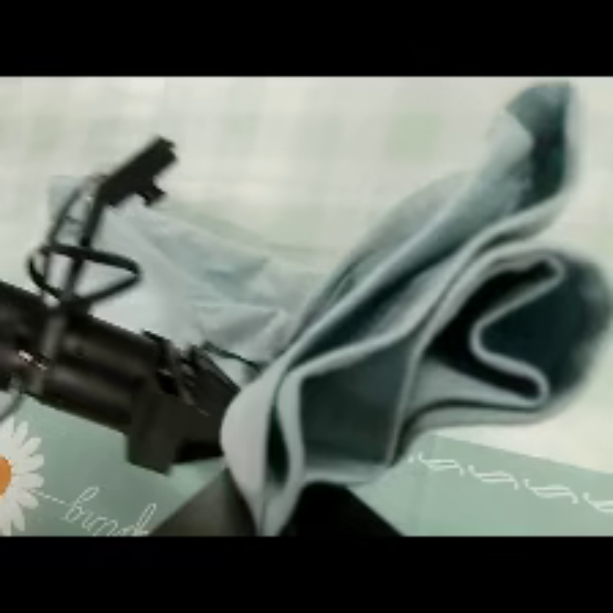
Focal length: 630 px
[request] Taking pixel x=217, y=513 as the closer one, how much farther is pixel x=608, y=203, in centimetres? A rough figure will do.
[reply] 26 cm
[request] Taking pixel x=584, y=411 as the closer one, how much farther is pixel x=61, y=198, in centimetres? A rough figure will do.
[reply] 23 cm
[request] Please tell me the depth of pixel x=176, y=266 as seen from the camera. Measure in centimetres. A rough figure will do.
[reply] 54 cm
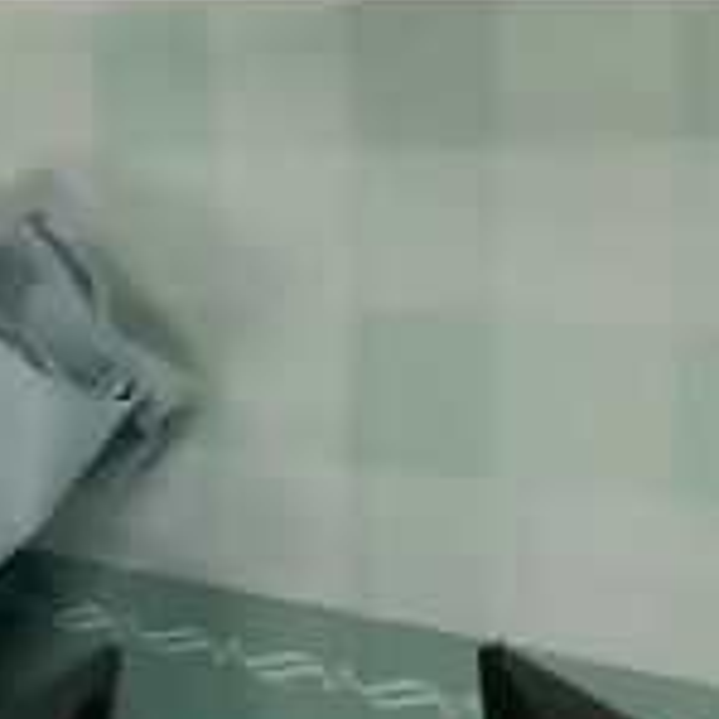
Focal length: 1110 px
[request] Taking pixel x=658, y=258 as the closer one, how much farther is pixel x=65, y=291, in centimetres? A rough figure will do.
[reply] 7 cm
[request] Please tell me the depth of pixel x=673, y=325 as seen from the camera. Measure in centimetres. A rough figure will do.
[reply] 24 cm
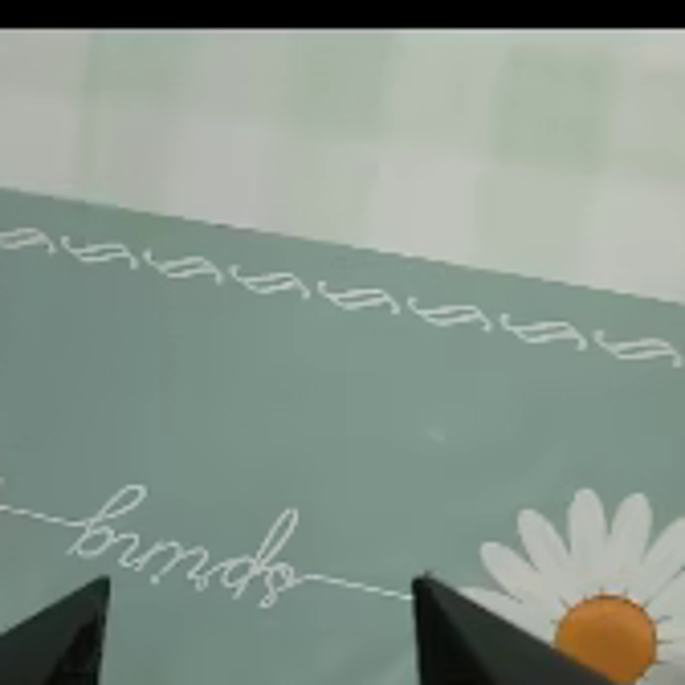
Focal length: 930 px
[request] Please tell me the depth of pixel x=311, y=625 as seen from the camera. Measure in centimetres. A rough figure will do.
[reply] 38 cm
